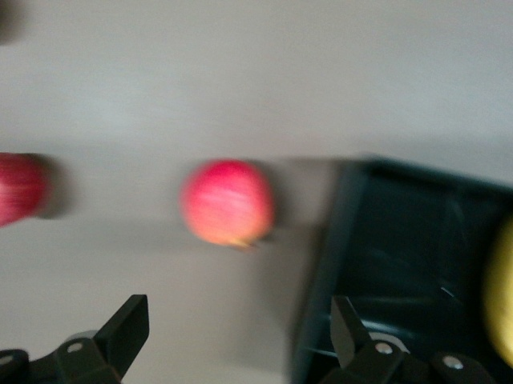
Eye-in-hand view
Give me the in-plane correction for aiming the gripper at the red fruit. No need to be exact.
Left: 1 centimeter, up: 5 centimeters
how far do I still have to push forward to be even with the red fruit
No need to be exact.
9 centimeters
